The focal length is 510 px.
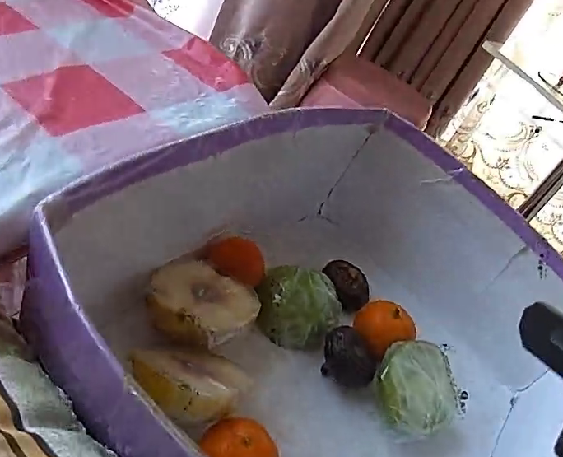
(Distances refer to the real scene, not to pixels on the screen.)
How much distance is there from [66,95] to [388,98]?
1043mm

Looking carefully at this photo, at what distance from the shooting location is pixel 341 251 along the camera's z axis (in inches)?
16.67

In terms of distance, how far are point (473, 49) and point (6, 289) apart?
150.1cm

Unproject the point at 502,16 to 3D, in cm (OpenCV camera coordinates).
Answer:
(63.3, -66.0, 131.6)

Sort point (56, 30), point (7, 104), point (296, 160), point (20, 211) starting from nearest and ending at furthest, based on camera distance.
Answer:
point (20, 211)
point (7, 104)
point (56, 30)
point (296, 160)

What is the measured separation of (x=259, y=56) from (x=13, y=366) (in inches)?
42.91

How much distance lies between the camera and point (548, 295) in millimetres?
359

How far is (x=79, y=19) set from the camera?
11.85 inches

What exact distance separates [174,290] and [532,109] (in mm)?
1706

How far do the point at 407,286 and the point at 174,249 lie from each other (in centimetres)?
22.1

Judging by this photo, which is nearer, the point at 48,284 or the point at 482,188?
the point at 48,284

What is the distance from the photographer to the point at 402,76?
152.9 cm

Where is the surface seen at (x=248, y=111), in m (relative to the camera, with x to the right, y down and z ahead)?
(-0.018, -0.068, 0.286)

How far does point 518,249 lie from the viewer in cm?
37.0

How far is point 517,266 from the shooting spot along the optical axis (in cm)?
37.2

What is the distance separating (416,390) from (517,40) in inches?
60.09

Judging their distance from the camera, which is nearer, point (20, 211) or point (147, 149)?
point (20, 211)

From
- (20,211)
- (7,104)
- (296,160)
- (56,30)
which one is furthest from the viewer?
(296,160)

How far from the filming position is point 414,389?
0.291m

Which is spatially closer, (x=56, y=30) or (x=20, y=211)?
(x=20, y=211)

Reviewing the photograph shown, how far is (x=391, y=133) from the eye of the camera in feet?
1.290

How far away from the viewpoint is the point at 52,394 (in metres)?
0.150

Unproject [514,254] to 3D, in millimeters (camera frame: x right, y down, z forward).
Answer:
(183, 15, 372)
